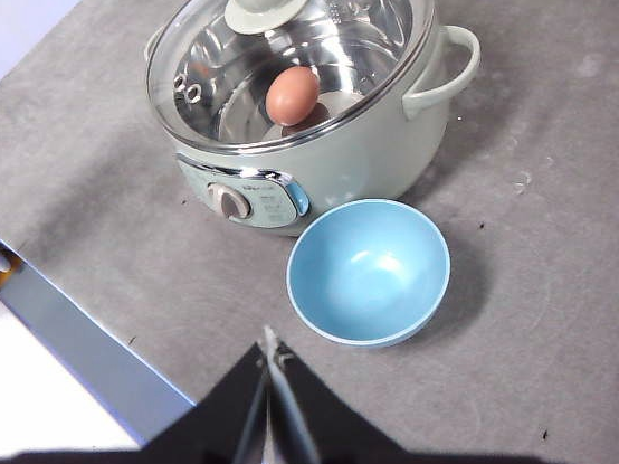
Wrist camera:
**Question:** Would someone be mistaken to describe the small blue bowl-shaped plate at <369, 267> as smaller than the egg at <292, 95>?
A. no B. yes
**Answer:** B

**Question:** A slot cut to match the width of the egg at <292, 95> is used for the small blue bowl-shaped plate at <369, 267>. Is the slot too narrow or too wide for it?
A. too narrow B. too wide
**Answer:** A

